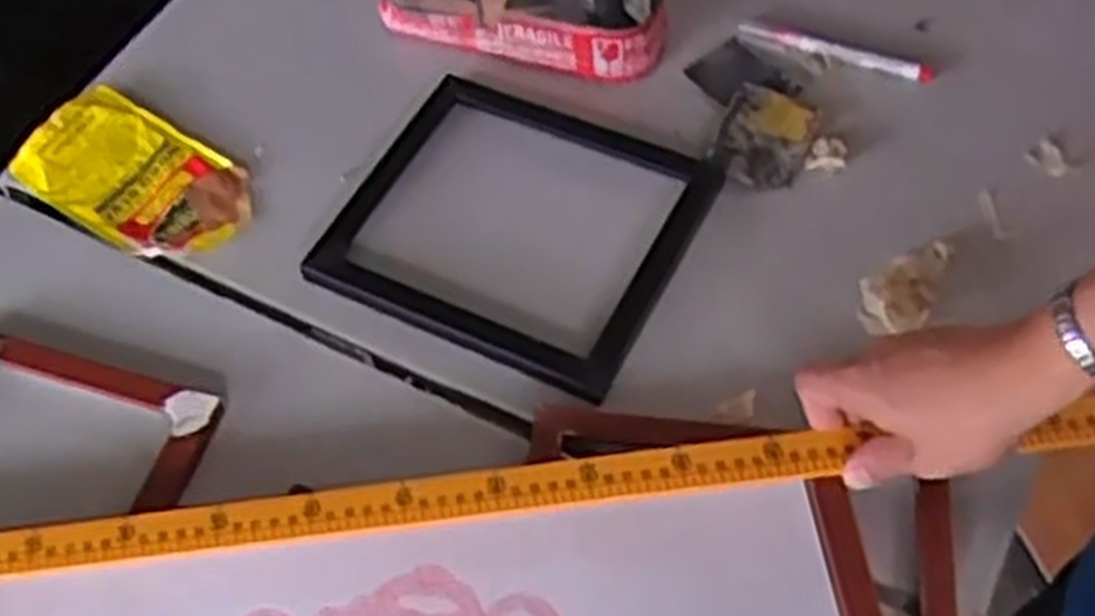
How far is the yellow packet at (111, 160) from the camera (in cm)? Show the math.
Endpoints: (40, 125), (233, 236)
Real span: about 15.3 cm
Span in the image = sqrt((233 - 40)^2 + (236 - 125)^2) = 223 px
Focal length: about 1220 px
Depth = focal length * real span / span in the image = 1220 * 15.3 / 223 = 83.7 cm
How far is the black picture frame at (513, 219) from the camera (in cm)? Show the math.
Endpoints: (371, 169), (662, 295)
Real span: about 20.6 cm
Span in the image = sqrt((662 - 371)^2 + (295 - 169)^2) = 317 px
Depth = focal length * real span / span in the image = 1220 * 20.6 / 317 = 79.3 cm
